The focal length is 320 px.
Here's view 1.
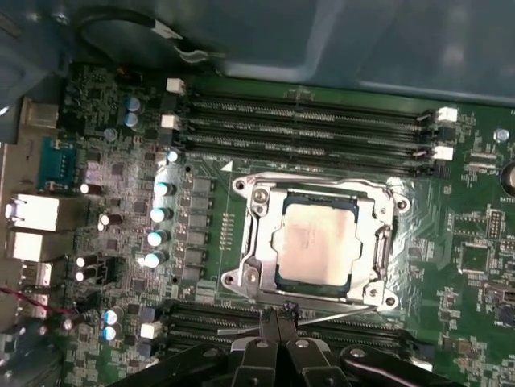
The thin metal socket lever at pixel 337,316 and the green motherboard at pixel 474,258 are 8.7 cm apart.
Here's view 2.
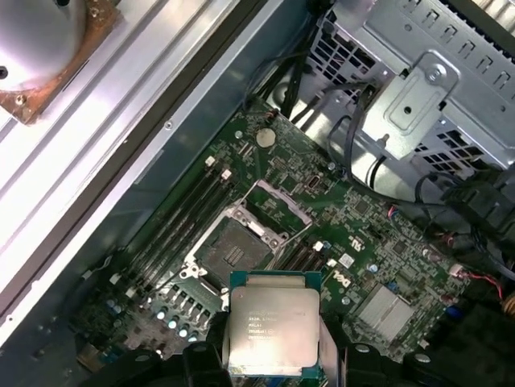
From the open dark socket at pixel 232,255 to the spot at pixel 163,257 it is 7.2 cm.
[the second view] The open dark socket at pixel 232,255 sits 32.7 cm from the camera.
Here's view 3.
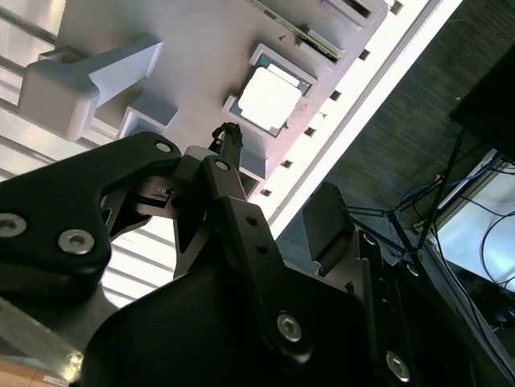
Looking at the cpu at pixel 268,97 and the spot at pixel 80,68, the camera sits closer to the spot at pixel 80,68.
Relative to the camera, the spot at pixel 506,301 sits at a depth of 159.1 cm.
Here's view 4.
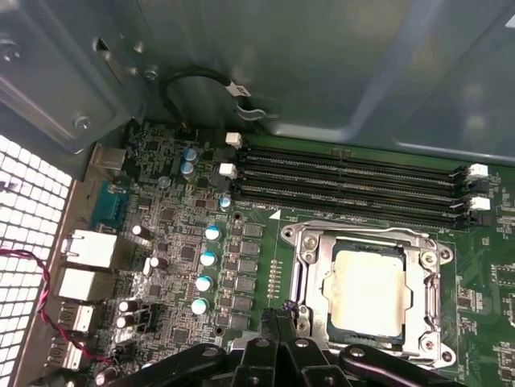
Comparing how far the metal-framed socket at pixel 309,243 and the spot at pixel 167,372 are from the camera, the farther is the metal-framed socket at pixel 309,243.
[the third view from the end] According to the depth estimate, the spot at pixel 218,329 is 13.4 cm from the camera.
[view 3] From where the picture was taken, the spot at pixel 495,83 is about 101.8 cm away.
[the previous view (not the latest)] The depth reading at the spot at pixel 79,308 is 6.5 cm.
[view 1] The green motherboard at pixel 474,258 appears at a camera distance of 18.4 cm.
